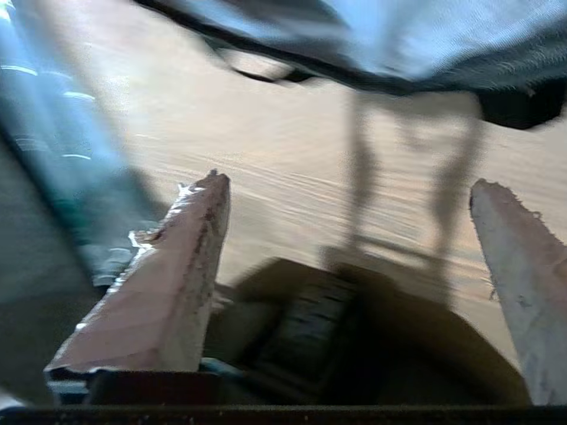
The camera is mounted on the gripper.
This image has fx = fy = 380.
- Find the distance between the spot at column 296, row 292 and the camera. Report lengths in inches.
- 20.1 in
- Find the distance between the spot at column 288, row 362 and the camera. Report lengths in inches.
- 16.0 in
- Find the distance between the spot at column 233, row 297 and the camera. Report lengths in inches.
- 24.4 in
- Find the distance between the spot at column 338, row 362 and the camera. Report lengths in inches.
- 16.6 in
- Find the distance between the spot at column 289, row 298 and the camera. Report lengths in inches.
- 20.8 in
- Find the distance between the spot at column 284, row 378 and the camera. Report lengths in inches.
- 15.6 in
